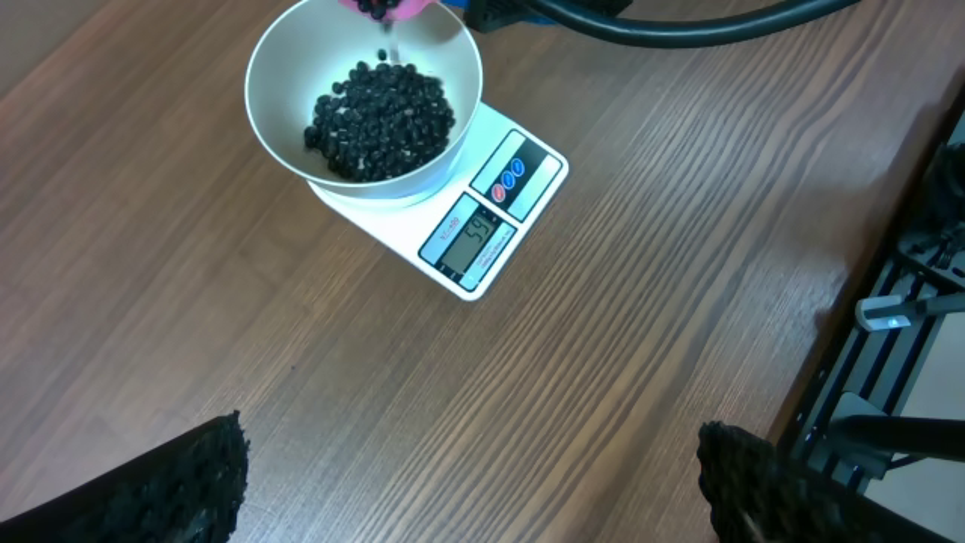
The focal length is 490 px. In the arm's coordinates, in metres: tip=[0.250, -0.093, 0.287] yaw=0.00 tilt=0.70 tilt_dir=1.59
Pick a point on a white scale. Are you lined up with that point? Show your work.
White scale: at (454, 233)
Where the gripper would land, going straight down: (488, 409)
Offset right in the image ≈ -0.029 m
Offset up in the image ≈ 0.139 m
Image right, in the arm's axes = (cos(yaw), sin(yaw)) = (cos(0.00), sin(0.00)) = (1.000, 0.000)
Image up, in the arm's axes = (-sin(yaw), cos(yaw)) = (0.000, 1.000)
Move = offset right × image right + offset up × image up = -0.029 × (1.000, 0.000) + 0.139 × (0.000, 1.000) = (-0.029, 0.139) m
Goal = tip + move = (0.250, -0.093) + (-0.029, 0.139) = (0.221, 0.046) m
Length of the move = √((-0.029)² + 0.139²) = 0.142 m
Lined up (within 0.02 m)? 0.142 ≥ 0.02, so no
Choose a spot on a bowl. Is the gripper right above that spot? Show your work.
Bowl: at (320, 38)
Where the gripper would land, going straight down: (488, 409)
Offset right in the image ≈ -0.134 m
Offset up in the image ≈ 0.280 m
Image right, in the arm's axes = (cos(yaw), sin(yaw)) = (cos(0.00), sin(0.00)) = (1.000, 0.000)
Image up, in the arm's axes = (-sin(yaw), cos(yaw)) = (0.000, 1.000)
Move = offset right × image right + offset up × image up = -0.134 × (1.000, 0.000) + 0.280 × (0.000, 1.000) = (-0.134, 0.280) m
Goal = tip + move = (0.250, -0.093) + (-0.134, 0.280) = (0.116, 0.187) m
Length of the move = √((-0.134)² + 0.280²) = 0.310 m
Lined up (within 0.02 m)? 0.310 ≥ 0.02, so no
